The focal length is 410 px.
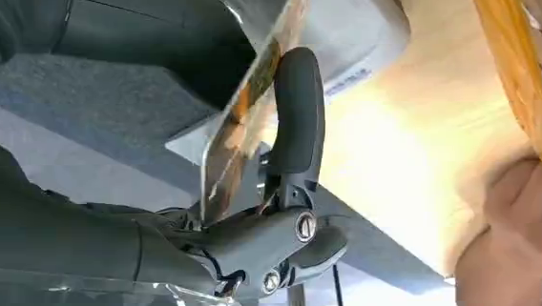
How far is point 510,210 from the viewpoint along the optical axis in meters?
0.35

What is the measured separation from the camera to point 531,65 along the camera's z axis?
5.17 inches

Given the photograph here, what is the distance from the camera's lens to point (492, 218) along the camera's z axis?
1.197 ft

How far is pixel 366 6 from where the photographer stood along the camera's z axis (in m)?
0.15

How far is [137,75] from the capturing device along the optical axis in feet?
4.07

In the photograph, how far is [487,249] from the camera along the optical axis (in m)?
0.42

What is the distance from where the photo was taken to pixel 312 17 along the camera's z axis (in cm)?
15.5

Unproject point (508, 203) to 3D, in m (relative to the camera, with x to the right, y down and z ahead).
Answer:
(0.200, 0.043, 0.352)

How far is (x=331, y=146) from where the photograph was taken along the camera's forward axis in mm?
279

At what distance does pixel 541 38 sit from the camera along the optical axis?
10.6 centimetres
